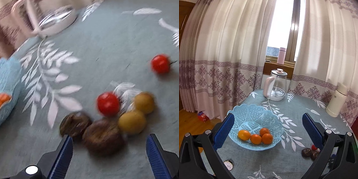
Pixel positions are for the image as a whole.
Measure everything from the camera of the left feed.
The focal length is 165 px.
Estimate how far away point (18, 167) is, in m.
0.185
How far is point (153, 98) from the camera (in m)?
0.177
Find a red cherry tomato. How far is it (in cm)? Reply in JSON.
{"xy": [108, 103], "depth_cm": 19.0}
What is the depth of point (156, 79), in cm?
21.6
